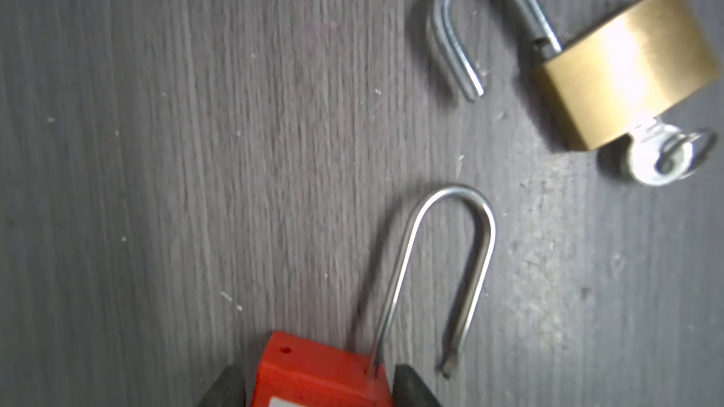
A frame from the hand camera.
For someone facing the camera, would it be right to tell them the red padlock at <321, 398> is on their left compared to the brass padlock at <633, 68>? no
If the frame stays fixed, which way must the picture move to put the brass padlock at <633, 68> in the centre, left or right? left
